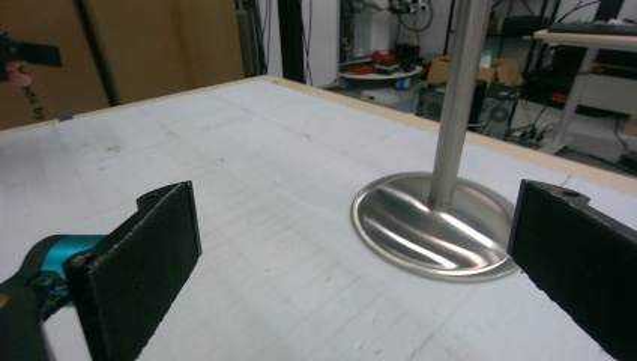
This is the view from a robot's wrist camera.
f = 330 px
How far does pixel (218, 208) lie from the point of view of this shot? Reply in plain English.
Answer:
The z-distance from the camera to pixel (218, 208) is 30.1cm.
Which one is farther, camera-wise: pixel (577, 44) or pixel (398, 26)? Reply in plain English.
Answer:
Of the pair pixel (577, 44) and pixel (398, 26), the one farther out is pixel (398, 26).
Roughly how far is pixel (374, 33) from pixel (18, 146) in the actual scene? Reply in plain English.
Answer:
The distance separating pixel (374, 33) and pixel (18, 146) is roughly 286.6cm.
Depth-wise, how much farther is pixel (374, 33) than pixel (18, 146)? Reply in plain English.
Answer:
The range offset of pixel (374, 33) beyond pixel (18, 146) is 242.1cm.
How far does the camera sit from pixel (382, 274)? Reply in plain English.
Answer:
From the lens, pixel (382, 274) is about 22.5cm away.
